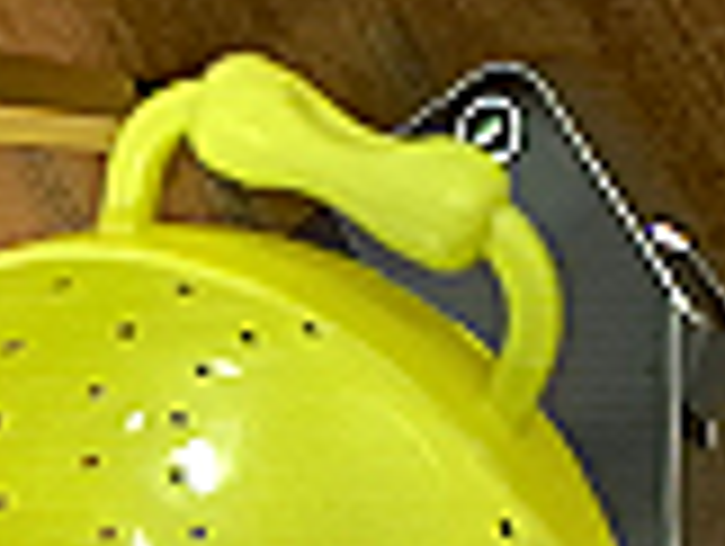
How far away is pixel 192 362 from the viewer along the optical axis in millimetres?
159

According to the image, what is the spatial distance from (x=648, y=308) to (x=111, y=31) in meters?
0.938

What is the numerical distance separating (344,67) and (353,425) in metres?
0.944

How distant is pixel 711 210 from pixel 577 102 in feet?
0.918

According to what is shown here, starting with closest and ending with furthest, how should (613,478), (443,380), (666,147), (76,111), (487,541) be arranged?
(443,380) < (487,541) < (613,478) < (666,147) < (76,111)

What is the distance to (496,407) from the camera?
0.112 metres

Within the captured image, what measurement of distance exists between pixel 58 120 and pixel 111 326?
0.916 meters

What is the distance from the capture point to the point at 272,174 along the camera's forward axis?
120 millimetres

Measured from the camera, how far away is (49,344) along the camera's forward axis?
0.155 metres

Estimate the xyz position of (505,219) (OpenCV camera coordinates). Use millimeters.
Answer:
(21, -8, 116)

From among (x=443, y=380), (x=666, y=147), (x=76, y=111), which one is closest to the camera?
(x=443, y=380)

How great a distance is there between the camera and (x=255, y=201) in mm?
1129

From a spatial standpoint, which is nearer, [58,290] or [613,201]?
[58,290]

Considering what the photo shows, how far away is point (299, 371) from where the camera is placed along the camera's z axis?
0.154m

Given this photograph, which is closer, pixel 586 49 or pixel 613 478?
pixel 613 478

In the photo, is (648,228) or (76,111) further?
(76,111)

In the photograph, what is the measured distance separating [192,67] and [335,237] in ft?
1.699

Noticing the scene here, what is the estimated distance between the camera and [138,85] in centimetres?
119.6

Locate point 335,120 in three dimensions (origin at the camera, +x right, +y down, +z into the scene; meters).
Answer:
(-0.004, -0.023, 0.124)

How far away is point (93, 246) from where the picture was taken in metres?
0.130

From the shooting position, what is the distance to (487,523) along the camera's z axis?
5.50 inches

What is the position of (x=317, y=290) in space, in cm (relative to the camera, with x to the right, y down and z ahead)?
(-0.6, 0.3, 11.6)
